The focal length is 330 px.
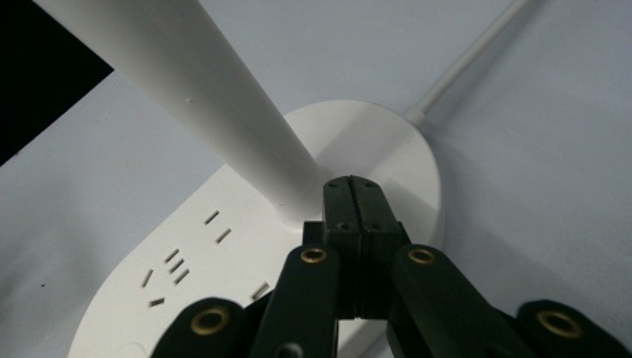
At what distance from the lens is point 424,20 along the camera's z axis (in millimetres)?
199

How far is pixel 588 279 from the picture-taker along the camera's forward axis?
10.8 centimetres

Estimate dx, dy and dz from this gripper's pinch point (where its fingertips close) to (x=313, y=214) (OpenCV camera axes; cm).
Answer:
(-0.9, 0.6, 0.5)

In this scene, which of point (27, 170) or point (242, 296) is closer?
point (242, 296)

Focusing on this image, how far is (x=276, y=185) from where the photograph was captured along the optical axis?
0.10 m

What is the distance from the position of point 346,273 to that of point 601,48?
0.535ft

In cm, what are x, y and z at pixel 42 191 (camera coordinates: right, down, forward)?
(-23.6, 1.1, 27.8)

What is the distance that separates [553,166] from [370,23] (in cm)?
14.6

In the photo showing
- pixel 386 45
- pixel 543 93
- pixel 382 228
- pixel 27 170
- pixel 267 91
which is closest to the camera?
pixel 382 228

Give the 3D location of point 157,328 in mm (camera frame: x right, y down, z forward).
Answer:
(-63, 60, 128)

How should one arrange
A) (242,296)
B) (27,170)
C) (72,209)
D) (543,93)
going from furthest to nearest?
(27,170) > (72,209) > (543,93) > (242,296)

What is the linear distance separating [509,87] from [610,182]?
6.0 centimetres

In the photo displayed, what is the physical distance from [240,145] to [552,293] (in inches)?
4.49

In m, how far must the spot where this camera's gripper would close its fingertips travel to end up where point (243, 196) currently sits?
0.05

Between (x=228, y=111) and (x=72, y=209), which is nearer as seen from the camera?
(x=228, y=111)

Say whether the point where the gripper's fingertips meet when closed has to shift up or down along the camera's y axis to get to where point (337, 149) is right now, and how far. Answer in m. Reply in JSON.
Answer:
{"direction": "up", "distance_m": 0.019}

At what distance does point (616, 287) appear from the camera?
10.4 cm

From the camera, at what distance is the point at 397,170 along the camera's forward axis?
121 mm

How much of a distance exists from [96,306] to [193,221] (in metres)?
0.06

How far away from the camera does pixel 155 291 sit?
0.451 feet

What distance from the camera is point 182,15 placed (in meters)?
0.06

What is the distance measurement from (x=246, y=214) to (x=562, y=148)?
0.438ft

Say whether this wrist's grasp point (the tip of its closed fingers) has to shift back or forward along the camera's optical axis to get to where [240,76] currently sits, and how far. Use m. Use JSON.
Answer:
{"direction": "back", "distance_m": 0.037}

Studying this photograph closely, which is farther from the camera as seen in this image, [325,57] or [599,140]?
[325,57]

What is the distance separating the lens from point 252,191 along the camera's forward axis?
0.472 ft

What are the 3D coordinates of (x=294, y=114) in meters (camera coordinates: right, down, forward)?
(-0.010, -0.031, 0.158)

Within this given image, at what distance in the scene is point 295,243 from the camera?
0.399 feet
